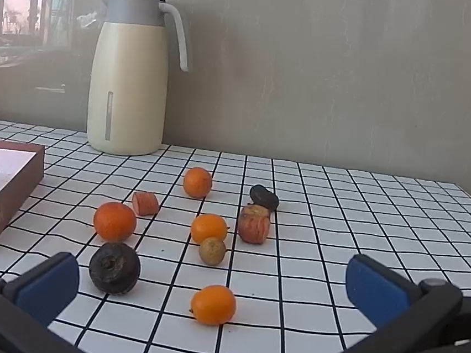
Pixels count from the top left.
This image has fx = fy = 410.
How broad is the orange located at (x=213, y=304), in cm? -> Approx. 3.4 centimeters.
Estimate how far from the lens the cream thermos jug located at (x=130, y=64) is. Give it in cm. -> Approx. 63.5 centimeters.
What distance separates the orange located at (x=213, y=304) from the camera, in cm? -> Approx. 28.9 centimeters.
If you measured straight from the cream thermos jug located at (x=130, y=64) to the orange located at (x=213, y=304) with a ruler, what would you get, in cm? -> Approx. 45.1 centimeters.
